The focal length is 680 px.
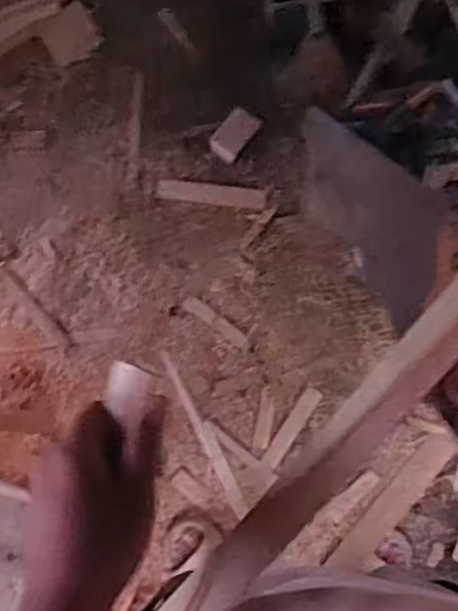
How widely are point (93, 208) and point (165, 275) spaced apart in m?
0.208

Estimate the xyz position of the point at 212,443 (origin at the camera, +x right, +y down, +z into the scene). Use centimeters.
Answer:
(-3.3, 26.7, 131.2)

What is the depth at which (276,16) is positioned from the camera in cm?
135.1

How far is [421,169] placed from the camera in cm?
112.8

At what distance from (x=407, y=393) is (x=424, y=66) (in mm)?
951

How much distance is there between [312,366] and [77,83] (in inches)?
30.29

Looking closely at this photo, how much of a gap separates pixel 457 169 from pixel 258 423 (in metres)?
0.585

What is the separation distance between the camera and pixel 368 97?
1171 mm

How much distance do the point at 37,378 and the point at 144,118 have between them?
0.581m

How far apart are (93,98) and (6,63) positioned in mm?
197

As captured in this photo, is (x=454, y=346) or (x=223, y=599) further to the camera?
(x=223, y=599)

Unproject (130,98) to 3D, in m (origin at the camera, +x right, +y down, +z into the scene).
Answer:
(-0.207, -0.434, 1.439)

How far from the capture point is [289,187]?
1388mm

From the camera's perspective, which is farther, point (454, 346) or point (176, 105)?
point (176, 105)

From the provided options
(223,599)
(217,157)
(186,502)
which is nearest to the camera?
(223,599)

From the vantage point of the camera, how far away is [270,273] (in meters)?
1.367

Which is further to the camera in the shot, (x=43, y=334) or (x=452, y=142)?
(x=43, y=334)

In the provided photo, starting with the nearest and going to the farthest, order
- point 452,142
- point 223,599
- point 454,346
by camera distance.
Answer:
point 454,346, point 223,599, point 452,142

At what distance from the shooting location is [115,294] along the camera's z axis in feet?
4.467

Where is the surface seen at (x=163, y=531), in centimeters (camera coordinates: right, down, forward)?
(-12.1, 41.7, 125.2)

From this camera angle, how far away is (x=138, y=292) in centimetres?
136.0

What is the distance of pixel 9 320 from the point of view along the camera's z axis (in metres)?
1.363

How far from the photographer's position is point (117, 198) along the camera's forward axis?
141.2 cm
